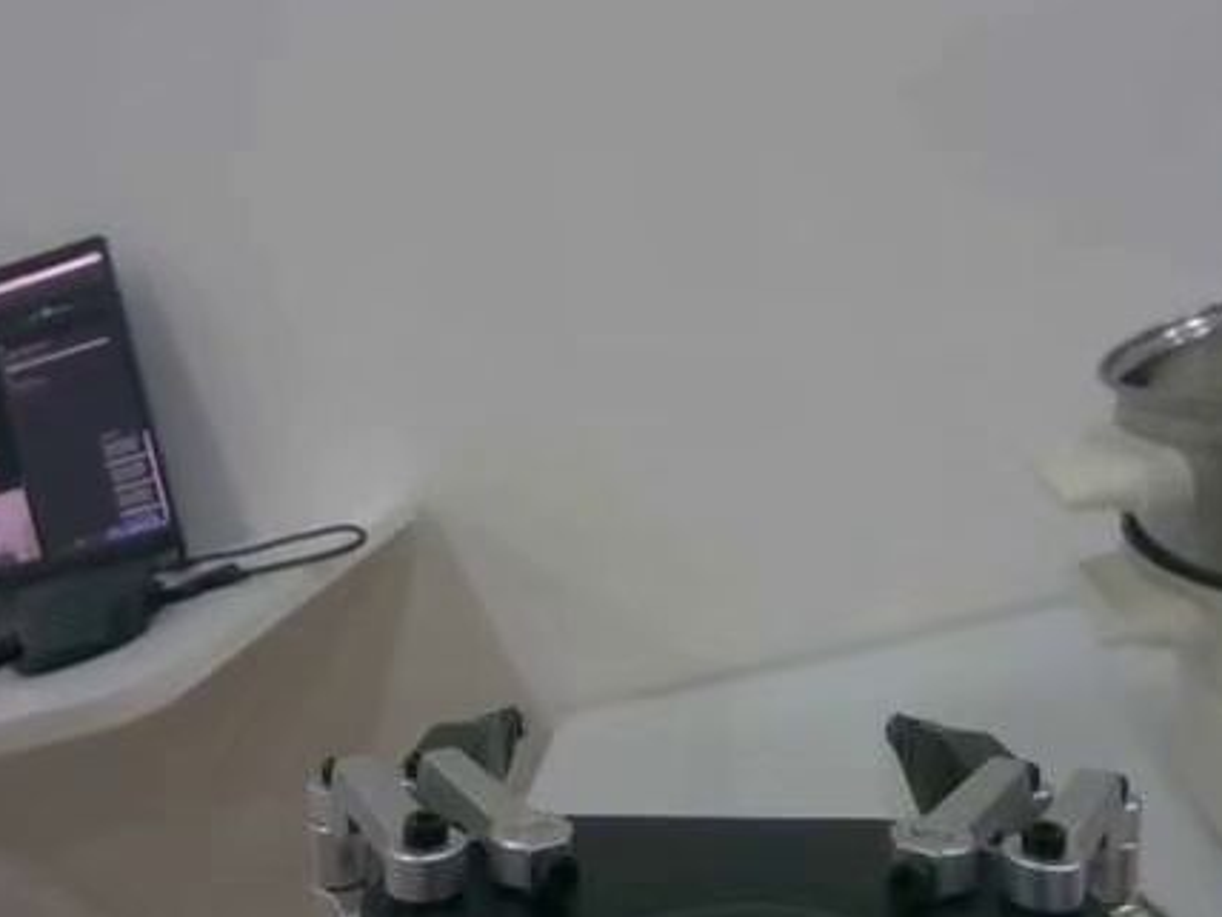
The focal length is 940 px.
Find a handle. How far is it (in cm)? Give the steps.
Location: (1140, 612)
Opposite edges: (1079, 596), (1193, 602)
Span in pixels = √((1193 - 1079)² + (602 - 596)²) = 114 px
Real span ≈ 4.8 cm
Distance from the camera = focal length × real span / span in pixels = 940 × 4.8 / 114 = 39.6 cm
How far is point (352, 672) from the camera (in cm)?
77.9
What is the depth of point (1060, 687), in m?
0.58
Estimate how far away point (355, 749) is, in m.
0.80
